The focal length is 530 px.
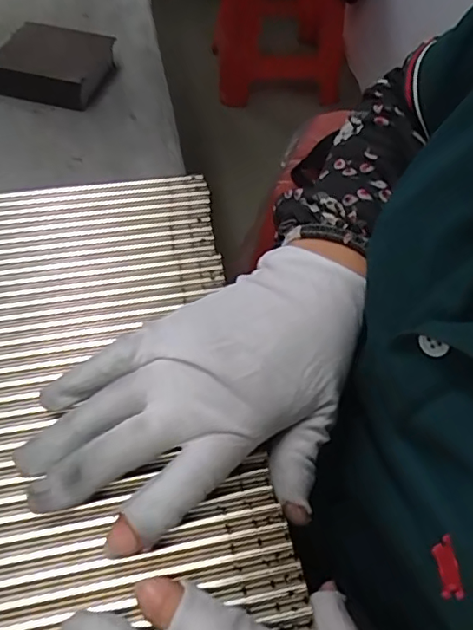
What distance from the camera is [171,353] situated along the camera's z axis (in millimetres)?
240

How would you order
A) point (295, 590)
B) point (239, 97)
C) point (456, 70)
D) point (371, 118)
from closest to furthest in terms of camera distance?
point (295, 590), point (456, 70), point (371, 118), point (239, 97)

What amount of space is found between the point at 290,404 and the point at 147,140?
24.5cm

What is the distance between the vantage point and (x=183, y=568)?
0.22 metres

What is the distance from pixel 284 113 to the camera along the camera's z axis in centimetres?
168.7

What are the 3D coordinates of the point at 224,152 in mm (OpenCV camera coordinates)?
(-37, -500, 1600)

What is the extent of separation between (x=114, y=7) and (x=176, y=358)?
16.15 inches

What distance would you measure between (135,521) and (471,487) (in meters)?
0.13

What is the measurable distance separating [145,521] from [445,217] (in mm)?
166

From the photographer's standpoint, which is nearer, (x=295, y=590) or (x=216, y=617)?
(x=216, y=617)

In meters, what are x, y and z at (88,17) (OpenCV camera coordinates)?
(-0.136, -0.273, 0.471)

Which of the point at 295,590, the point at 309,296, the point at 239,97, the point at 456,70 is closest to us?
the point at 295,590

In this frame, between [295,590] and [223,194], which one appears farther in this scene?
[223,194]

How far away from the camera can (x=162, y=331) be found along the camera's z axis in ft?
0.82

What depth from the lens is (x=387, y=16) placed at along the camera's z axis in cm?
150.7

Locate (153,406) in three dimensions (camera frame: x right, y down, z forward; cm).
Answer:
(-3.6, 4.0, 23.2)

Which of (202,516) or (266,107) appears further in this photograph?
(266,107)

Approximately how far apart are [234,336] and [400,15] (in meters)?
1.67

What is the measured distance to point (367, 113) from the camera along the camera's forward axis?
0.32 metres

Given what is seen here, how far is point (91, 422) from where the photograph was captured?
231 mm

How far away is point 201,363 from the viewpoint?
236mm

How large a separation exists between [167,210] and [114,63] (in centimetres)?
17.9

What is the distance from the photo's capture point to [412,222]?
206mm
